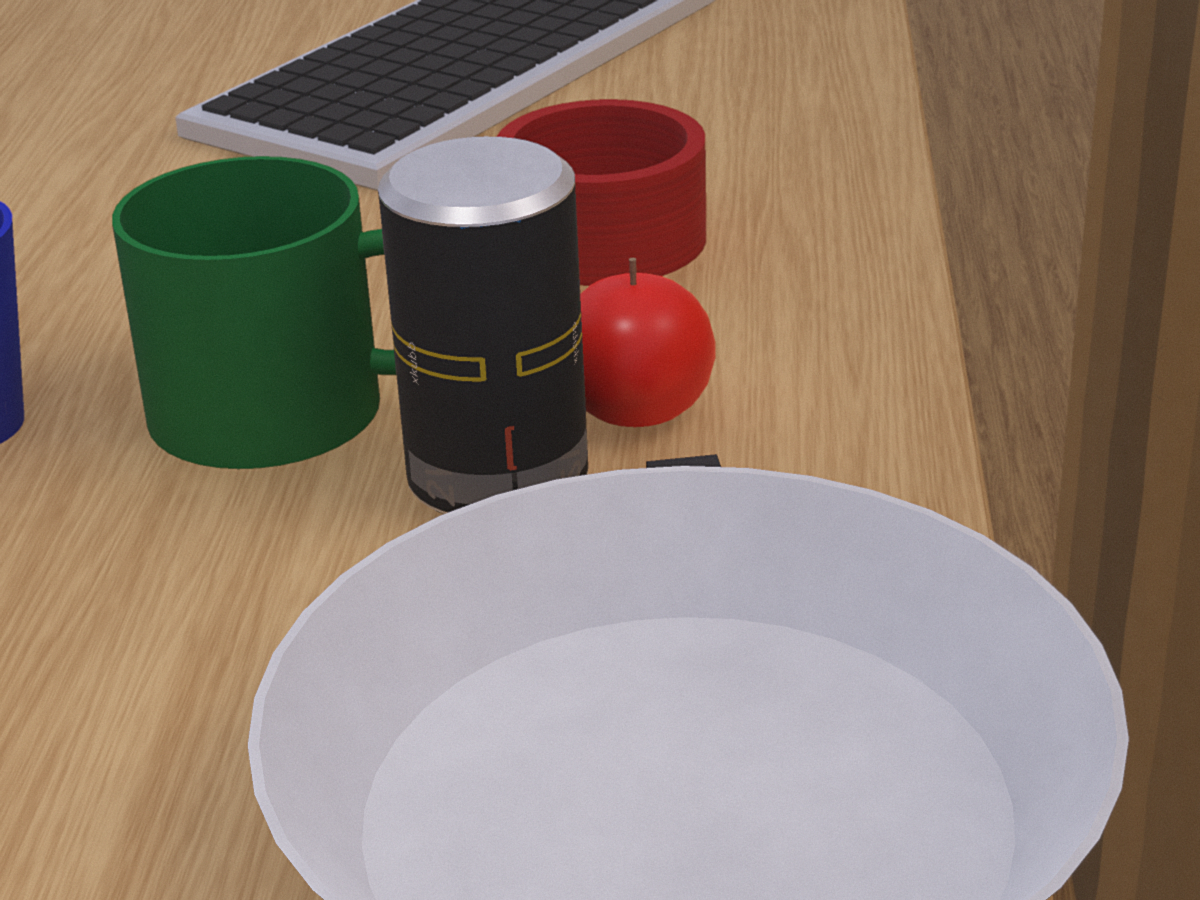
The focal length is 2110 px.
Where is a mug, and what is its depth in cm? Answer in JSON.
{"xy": [254, 318], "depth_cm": 75.1}
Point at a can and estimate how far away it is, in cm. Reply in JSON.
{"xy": [485, 318], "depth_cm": 69.8}
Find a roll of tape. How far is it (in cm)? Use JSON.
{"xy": [632, 202], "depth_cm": 88.1}
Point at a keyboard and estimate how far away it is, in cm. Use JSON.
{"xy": [423, 79], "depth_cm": 106.6}
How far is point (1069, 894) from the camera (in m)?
1.878
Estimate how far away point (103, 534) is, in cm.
74.8
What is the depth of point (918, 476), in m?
0.761
